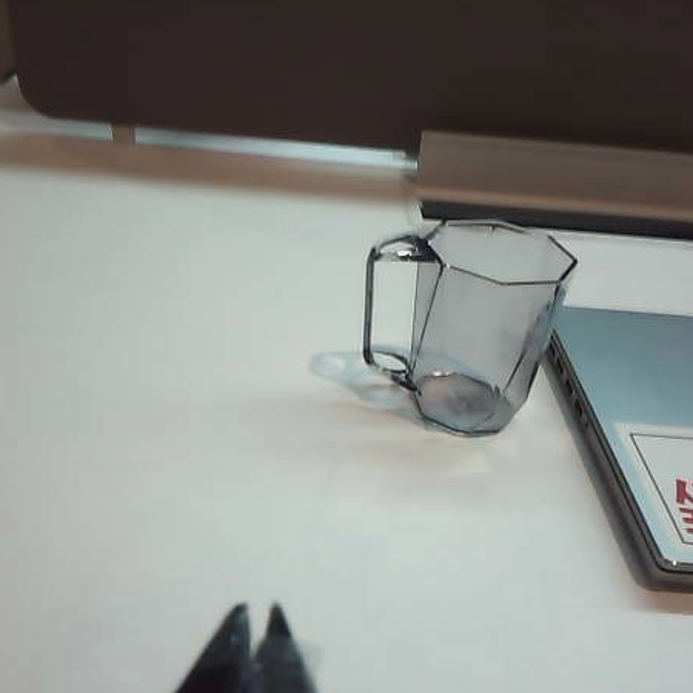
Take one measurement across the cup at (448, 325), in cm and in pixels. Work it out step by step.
True size: about 11.6 cm
Opposite edges: (418, 412), (486, 220)
Size in the image = sqrt((486 - 418)^2 + (412 - 220)^2) = 204 px
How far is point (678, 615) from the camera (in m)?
0.309
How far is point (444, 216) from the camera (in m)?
0.680
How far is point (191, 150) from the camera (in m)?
0.777
